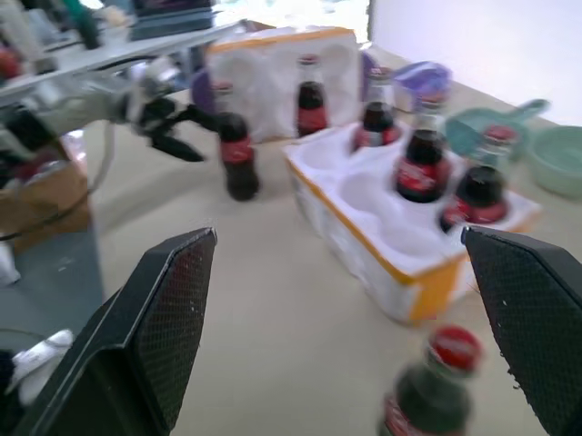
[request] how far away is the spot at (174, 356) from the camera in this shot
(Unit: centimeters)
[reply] ~7.1 cm.
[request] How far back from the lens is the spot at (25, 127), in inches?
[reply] ~17.9 in.
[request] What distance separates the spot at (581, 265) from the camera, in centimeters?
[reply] ~7.0 cm.
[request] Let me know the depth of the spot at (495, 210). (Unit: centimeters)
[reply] ~33.3 cm.
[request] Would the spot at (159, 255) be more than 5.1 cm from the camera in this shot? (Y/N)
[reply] Y.
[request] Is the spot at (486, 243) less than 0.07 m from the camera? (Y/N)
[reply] N.
